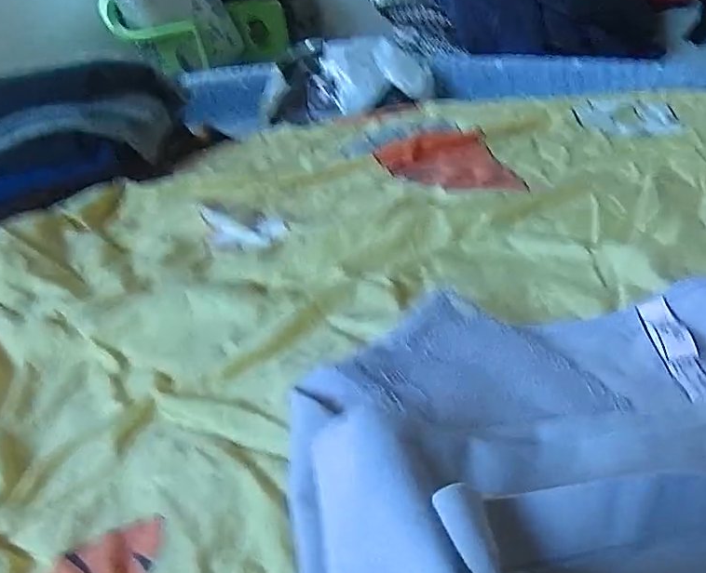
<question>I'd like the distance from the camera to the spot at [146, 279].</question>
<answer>38.4 centimetres</answer>
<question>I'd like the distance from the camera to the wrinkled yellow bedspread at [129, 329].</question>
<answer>33.4 centimetres</answer>
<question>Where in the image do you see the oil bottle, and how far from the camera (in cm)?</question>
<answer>I can't spot any oil bottle.</answer>
